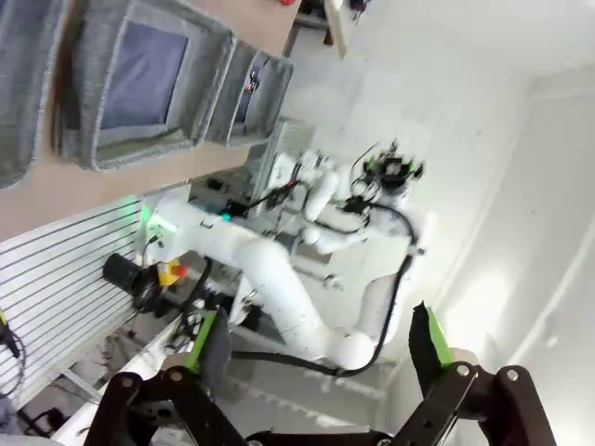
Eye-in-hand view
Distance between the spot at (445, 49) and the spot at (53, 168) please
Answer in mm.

about 3479 millimetres

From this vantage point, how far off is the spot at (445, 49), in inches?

about 111.2 inches

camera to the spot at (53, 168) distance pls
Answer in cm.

about 34.7 centimetres

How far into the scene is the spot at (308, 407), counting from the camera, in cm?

about 295.8 centimetres

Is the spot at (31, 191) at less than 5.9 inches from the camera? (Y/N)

N

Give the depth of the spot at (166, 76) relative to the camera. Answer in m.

about 0.490 metres

